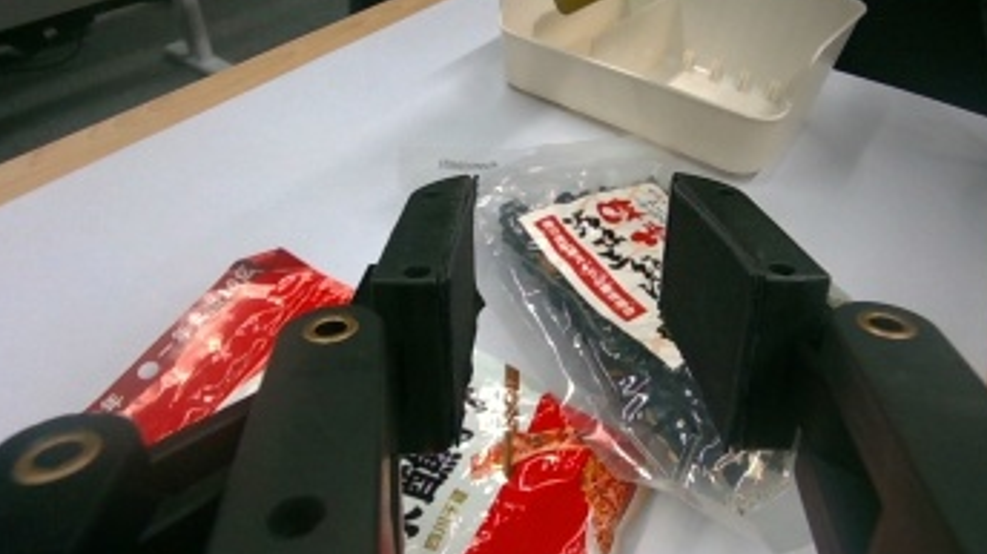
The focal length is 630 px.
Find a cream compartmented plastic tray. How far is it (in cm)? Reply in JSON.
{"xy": [692, 61], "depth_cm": 52.3}
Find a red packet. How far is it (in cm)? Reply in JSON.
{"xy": [182, 380], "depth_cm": 25.5}
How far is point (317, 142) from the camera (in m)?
0.43
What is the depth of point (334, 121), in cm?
44.6
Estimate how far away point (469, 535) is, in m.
0.23
